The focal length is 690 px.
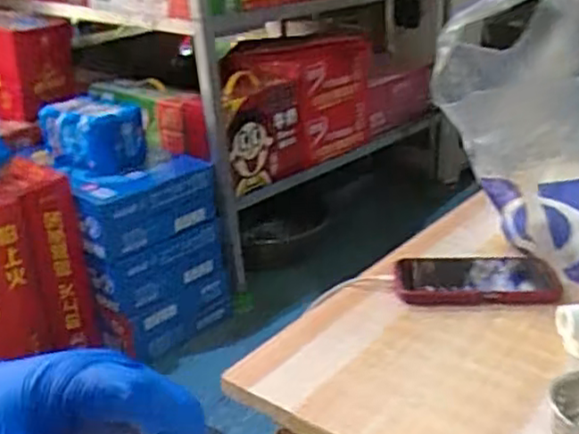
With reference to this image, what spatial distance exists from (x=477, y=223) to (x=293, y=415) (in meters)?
0.393

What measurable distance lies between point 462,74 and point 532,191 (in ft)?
0.585

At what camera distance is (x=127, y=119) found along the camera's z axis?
140.6cm

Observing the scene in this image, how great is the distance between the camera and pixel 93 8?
1565 millimetres

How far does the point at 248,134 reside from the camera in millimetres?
1501

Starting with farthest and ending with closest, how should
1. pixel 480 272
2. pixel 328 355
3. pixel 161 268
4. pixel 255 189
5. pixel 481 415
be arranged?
pixel 255 189 → pixel 161 268 → pixel 480 272 → pixel 328 355 → pixel 481 415

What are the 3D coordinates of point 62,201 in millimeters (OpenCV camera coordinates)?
(-419, -26, 1301)

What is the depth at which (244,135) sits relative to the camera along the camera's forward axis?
1.497 m

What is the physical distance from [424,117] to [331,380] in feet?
5.039

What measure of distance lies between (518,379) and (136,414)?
414 millimetres

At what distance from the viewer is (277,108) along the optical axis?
162.6 cm

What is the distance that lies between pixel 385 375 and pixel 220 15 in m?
1.059

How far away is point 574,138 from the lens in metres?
0.667

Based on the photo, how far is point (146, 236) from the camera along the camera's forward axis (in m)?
1.360

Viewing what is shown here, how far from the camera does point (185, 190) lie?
4.799 ft

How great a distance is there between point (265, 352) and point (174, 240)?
834 millimetres

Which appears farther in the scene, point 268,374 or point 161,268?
point 161,268

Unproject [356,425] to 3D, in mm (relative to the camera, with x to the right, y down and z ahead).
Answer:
(53, 166, 535)

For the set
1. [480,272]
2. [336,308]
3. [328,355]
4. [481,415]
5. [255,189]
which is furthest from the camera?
[255,189]

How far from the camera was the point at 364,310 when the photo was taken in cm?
68.1

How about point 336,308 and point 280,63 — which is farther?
point 280,63

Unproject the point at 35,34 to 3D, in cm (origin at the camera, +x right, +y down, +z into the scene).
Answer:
(-63.5, -45.5, 178.5)

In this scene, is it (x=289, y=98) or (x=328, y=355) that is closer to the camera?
(x=328, y=355)
